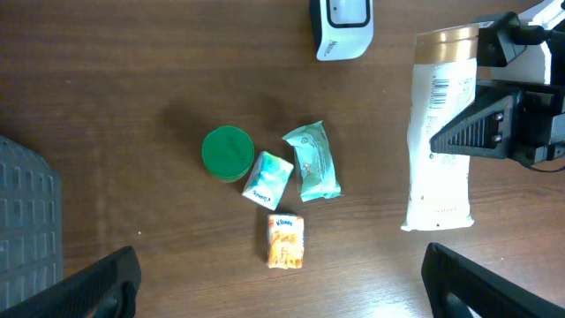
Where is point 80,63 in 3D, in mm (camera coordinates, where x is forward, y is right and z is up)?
(422, -302, 144)

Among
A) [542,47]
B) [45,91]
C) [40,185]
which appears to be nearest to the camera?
[542,47]

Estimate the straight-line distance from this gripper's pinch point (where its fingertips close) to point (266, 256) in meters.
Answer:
0.356

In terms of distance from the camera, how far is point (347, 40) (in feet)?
1.491

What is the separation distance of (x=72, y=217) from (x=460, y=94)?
48.7 centimetres

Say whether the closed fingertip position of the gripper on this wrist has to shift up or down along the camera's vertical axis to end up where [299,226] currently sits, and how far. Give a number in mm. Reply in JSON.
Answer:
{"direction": "down", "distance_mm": 65}

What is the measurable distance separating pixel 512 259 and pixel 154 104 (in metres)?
0.673

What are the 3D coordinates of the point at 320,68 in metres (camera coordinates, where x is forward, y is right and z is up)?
(0.499, 0.063, 0.159)

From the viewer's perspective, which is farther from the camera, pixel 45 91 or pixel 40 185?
pixel 45 91

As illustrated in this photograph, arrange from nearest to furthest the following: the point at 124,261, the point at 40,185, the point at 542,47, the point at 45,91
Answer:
the point at 124,261 → the point at 542,47 → the point at 40,185 → the point at 45,91

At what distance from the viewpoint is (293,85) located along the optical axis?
1.588 feet

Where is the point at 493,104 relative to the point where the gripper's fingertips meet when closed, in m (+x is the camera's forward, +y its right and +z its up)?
(0.158, 0.188, 0.083)

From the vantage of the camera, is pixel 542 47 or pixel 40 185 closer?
pixel 542 47

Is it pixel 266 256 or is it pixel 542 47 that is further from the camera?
pixel 266 256

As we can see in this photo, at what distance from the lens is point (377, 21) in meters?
0.538

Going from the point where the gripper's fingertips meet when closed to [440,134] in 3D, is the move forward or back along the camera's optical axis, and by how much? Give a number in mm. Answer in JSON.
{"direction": "forward", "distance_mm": 168}

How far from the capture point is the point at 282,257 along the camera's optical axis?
41.2cm

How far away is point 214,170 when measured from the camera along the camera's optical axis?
0.354 metres

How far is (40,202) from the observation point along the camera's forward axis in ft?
1.061

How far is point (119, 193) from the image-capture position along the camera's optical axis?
1.329 feet

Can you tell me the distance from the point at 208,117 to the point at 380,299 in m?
0.399

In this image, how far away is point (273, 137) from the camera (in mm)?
463

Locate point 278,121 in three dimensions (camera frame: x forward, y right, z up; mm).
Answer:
(469, -9, 63)

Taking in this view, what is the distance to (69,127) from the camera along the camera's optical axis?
40.5 centimetres

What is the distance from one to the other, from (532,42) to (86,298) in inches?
13.38

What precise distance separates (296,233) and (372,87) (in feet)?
0.962

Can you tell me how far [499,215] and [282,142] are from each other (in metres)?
0.425
